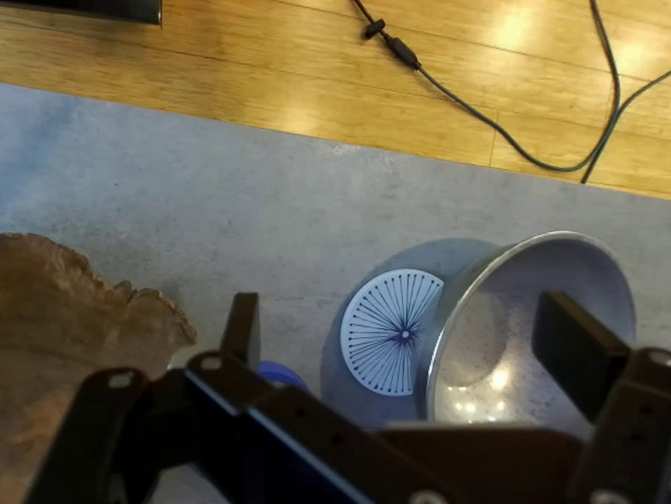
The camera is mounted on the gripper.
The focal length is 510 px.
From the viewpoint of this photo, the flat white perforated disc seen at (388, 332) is 410 millimetres away.
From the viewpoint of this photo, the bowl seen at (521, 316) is 449 millimetres away.
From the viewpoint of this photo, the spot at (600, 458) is 79 millimetres away.
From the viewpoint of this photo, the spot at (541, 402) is 454 millimetres away.
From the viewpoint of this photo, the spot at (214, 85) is 1090 millimetres away.
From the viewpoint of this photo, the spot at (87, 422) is 92 millimetres away.
